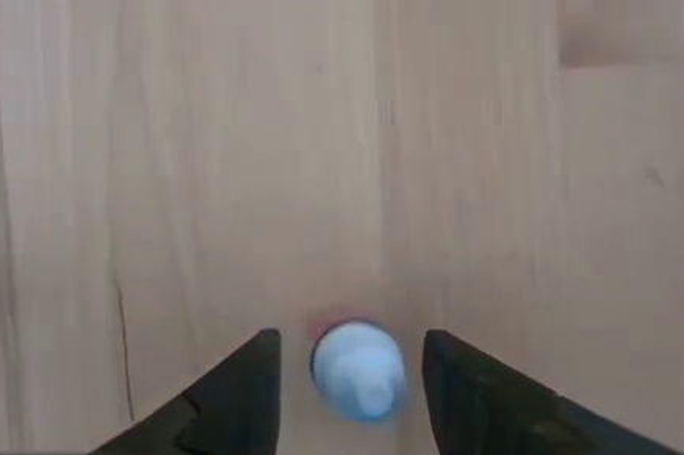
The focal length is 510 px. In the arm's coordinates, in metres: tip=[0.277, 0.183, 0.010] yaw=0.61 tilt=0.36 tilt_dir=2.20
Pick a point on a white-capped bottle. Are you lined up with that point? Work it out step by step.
White-capped bottle: at (354, 371)
Going straight down, the gripper lands at: (351, 368)
Gap right in the image ≈ 0.001 m
Gap up in the image ≈ 0.001 m
Image right, in the arm's axes = (cos(yaw), sin(yaw)) = (cos(0.61), sin(0.61)) = (0.820, 0.573)
Image up, in the arm's axes = (-sin(yaw), cos(yaw)) = (-0.573, 0.820)
Move = gap right · image right + gap up · image up = 0.001 · (0.820, 0.573) + 0.001 · (-0.573, 0.820) = (0.000, 0.001) m
Target = tip + move = (0.277, 0.183) + (0.000, 0.001) = (0.277, 0.184) m
Distance to move = √(0.000² + 0.001²) = 0.001 m
Lined up (within 0.02 m)? 0.001 < 0.02, so yes
